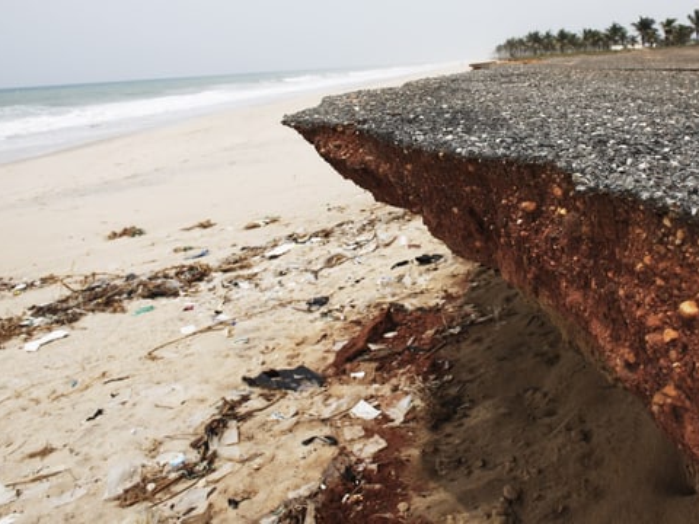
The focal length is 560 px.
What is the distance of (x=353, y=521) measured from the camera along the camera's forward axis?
2669 mm

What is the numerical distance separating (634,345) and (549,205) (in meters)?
0.67

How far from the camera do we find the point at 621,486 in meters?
2.44

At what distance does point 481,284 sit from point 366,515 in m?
2.62

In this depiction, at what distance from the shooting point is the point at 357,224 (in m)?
7.18

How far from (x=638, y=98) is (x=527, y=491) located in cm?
290

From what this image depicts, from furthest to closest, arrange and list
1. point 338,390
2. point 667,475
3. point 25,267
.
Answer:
point 25,267 > point 338,390 > point 667,475

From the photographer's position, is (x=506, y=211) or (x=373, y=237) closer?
(x=506, y=211)

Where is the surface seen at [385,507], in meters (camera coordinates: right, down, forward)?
(0.17, 1.19, 2.72)

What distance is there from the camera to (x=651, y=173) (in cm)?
202

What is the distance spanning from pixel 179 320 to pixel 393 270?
213 centimetres

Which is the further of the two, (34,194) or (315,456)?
(34,194)

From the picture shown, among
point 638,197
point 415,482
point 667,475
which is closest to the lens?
point 638,197

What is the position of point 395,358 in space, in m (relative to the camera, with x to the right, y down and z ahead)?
(0.33, 0.70, 4.06)

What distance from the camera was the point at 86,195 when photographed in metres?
11.3

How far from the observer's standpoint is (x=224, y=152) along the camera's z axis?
14.7 meters

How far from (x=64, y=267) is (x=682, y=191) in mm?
7303

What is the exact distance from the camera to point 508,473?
2755mm

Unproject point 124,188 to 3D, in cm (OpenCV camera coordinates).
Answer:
(-471, -154, 1159)

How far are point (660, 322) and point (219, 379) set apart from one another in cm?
326

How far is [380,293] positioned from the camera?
205 inches

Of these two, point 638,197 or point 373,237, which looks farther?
point 373,237

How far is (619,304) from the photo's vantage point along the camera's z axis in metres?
1.83
